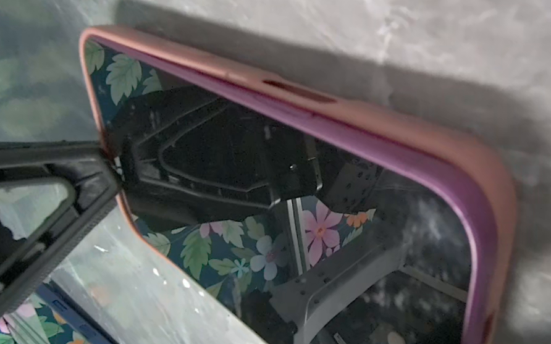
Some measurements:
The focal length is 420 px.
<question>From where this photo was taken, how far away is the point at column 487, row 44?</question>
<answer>6.4 centimeters</answer>
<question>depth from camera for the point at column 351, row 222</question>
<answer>8.3 centimeters</answer>
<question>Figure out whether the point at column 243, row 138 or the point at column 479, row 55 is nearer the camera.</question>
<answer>The point at column 479, row 55</answer>
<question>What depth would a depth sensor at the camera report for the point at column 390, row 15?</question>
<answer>7.9 centimeters</answer>
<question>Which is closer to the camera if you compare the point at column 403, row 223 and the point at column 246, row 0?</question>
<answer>The point at column 403, row 223</answer>
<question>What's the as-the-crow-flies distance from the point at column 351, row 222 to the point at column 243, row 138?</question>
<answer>3.5 centimeters</answer>
